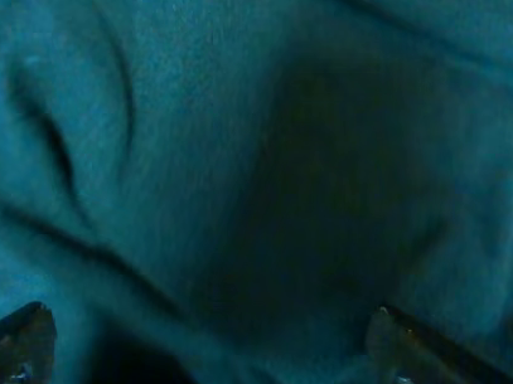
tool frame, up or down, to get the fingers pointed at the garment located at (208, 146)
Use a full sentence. For pointing at the garment located at (208, 146), the required vertical shift in the gripper's own frame is up.
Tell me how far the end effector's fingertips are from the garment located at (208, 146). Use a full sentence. The garment located at (208, 146) lies roughly 45 mm from the fingertips.
